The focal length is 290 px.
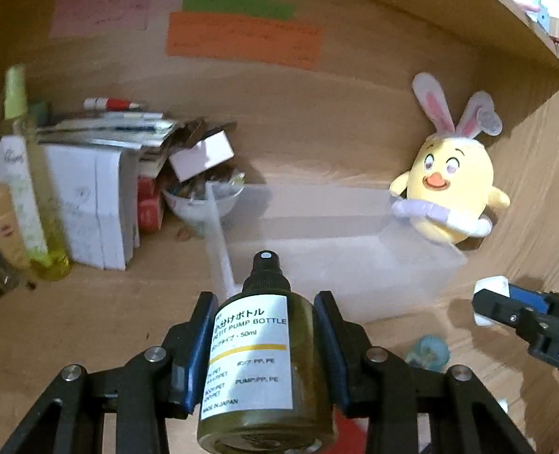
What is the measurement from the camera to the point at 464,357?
9.44 inches

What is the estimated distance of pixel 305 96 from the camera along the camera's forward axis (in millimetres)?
380

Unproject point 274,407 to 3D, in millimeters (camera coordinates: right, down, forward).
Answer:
(-1, 45, 63)

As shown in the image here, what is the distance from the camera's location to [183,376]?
0.229 feet

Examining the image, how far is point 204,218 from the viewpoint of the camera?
0.323 meters

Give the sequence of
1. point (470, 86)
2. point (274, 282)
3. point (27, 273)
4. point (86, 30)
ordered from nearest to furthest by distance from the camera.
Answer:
point (274, 282)
point (27, 273)
point (86, 30)
point (470, 86)

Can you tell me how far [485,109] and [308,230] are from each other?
380 millimetres

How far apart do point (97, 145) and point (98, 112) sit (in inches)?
5.14

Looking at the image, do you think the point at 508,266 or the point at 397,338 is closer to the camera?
the point at 397,338

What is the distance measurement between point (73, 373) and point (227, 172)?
0.324 metres

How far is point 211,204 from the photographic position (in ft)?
0.865

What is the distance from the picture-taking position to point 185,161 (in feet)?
1.017

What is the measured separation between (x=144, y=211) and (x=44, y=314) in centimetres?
15.8

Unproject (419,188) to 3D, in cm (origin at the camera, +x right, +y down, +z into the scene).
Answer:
(22.2, -6.0, 41.8)

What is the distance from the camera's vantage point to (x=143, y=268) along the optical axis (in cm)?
27.9

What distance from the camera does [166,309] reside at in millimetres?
243

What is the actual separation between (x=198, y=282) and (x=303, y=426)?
237 mm

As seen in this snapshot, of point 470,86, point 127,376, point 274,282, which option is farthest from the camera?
point 470,86

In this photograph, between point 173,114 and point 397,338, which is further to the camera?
point 173,114

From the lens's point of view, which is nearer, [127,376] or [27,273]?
[127,376]

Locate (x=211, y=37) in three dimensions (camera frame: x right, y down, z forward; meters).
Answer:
(-0.083, -0.240, 0.303)

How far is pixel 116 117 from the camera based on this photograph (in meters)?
0.256

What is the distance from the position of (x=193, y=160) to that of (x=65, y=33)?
26.0cm
